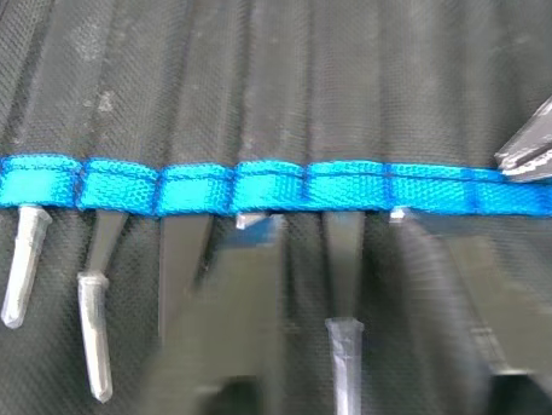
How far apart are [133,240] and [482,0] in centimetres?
11.3

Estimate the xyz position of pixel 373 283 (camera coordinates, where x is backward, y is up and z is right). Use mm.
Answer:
(-99, -16, 20)

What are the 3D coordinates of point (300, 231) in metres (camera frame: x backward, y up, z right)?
(-0.106, -0.005, 0.005)

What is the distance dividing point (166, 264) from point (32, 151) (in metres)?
0.043

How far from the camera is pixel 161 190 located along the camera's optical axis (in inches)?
4.41

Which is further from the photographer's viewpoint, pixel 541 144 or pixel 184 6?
pixel 184 6

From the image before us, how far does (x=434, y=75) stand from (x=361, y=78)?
1.8cm

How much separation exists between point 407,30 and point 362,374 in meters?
0.085

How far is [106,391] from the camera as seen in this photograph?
0.096m

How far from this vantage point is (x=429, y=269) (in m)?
0.076

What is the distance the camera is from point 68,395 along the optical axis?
97mm

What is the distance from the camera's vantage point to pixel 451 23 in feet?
0.405

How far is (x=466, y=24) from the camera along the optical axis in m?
0.125

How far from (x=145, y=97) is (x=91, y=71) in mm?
17

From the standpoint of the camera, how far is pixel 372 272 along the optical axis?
3.91 inches

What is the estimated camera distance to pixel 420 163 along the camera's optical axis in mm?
107

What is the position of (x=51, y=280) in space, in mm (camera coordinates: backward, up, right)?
(-104, -15, -48)

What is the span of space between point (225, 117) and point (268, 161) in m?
0.016

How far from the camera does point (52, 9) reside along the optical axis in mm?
131
